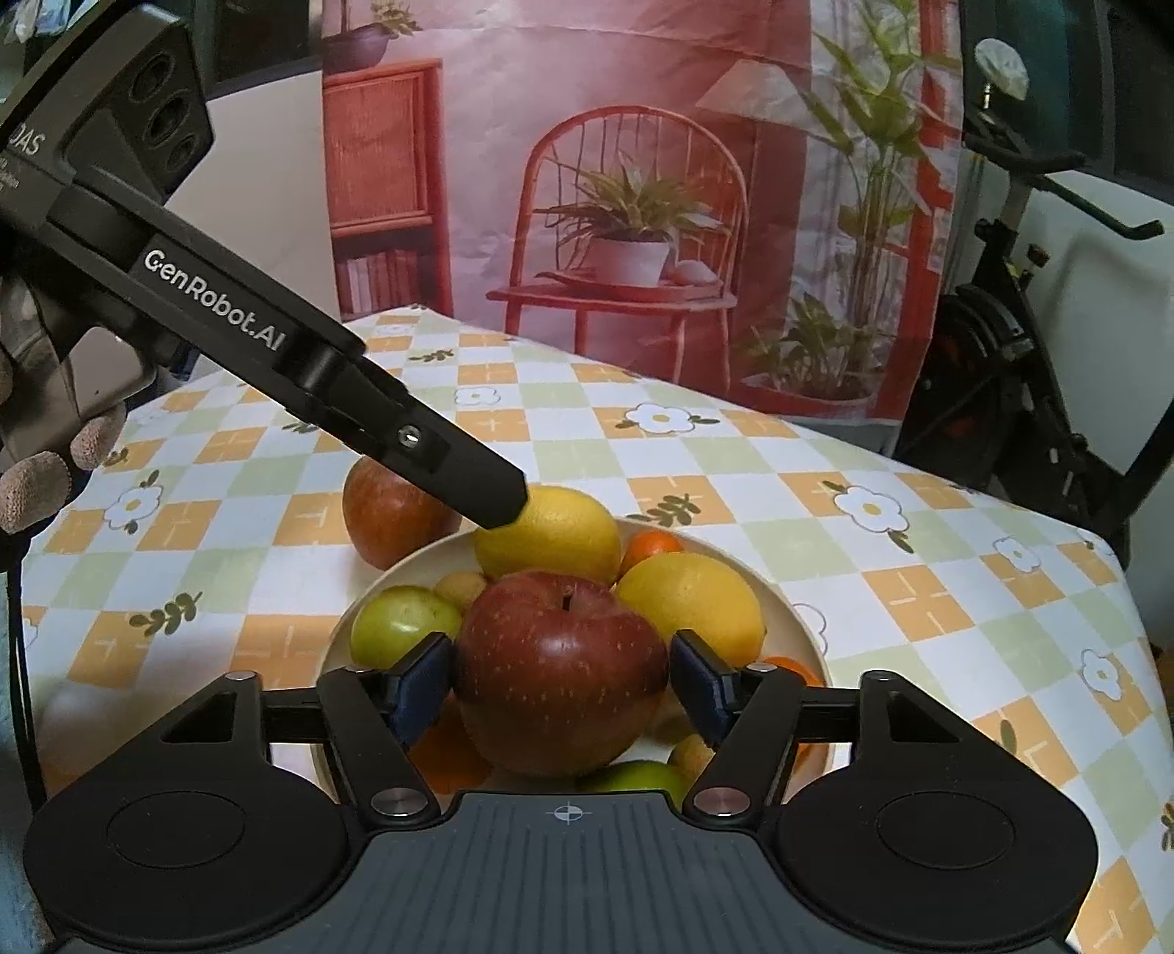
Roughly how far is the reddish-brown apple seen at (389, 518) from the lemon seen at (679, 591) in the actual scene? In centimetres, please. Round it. 14
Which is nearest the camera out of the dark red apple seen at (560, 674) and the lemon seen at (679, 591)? dark red apple
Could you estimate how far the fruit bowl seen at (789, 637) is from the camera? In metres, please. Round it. 0.21
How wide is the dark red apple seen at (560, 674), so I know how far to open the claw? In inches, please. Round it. 2
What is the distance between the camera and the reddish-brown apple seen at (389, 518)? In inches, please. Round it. 10
